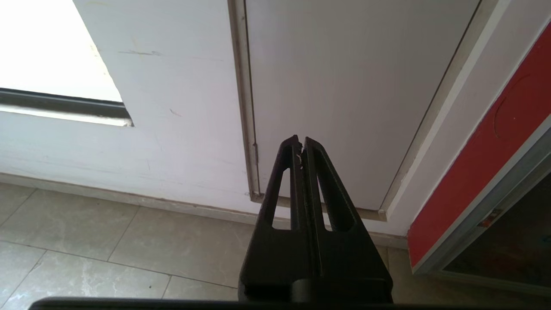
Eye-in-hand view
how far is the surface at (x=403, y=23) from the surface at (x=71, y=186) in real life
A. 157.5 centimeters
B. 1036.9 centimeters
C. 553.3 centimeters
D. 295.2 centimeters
A

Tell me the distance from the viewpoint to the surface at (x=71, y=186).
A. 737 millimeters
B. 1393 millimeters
B

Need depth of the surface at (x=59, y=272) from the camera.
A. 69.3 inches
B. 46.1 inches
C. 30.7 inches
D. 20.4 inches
B

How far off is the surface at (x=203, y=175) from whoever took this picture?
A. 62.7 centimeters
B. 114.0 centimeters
B

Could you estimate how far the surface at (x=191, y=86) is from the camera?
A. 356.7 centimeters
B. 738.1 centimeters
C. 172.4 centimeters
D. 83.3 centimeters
D

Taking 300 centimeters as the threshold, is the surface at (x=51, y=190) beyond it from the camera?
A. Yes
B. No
B

